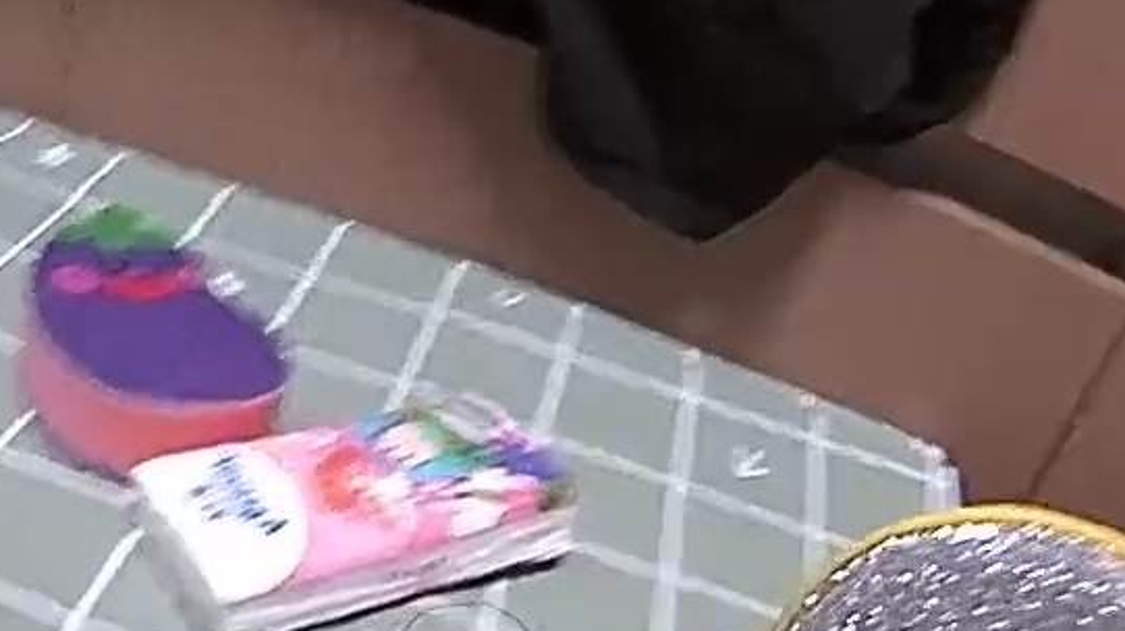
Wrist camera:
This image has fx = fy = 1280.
If the image's left-right axis were kept as is, which side of the purple eggplant-shaped sponge would the pink tissue packet at <355, 522> be on: right or left?

Right.

Using screen coordinates where y increases downward, is the dy needed to move a cursor from the purple eggplant-shaped sponge to the pink tissue packet at <355, 522> positive or negative?

Positive.

Suppose a pointer is wrongly resting on the purple eggplant-shaped sponge instead of the pink tissue packet at <355, 522>. To fix it, should it slide right or left in the picture?

Right.

